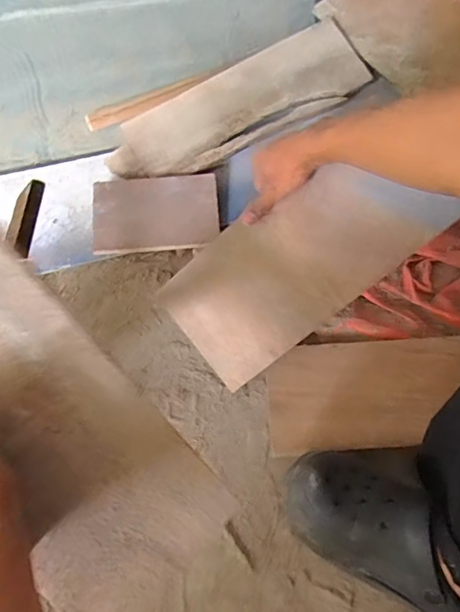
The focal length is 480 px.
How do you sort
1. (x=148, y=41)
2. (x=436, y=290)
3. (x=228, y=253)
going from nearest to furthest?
(x=228, y=253), (x=436, y=290), (x=148, y=41)

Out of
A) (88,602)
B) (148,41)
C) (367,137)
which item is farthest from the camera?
(148,41)

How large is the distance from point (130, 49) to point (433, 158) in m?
0.675

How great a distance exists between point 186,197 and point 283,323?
283 millimetres

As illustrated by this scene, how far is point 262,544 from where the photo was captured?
570 millimetres

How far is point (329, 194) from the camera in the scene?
0.583 meters

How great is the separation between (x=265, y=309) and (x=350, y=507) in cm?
25.4

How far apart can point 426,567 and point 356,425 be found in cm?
17.7

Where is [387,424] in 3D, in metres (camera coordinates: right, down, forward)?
(0.205, 0.154, 0.624)

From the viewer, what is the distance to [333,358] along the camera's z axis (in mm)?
674

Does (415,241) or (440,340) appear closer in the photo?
(415,241)

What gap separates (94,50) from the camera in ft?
2.698

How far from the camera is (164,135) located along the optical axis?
82.5cm

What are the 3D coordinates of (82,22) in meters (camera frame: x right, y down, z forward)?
(-0.245, -0.473, 0.796)

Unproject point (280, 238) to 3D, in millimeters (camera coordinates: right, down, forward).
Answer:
(65, -85, 607)

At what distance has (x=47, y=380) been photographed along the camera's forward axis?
38.0 centimetres

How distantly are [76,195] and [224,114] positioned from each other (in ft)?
0.947

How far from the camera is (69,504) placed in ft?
1.198

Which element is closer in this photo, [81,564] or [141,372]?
[81,564]

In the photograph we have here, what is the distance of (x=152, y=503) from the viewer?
0.384 m

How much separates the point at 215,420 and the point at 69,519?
304mm

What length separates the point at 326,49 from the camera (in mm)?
822
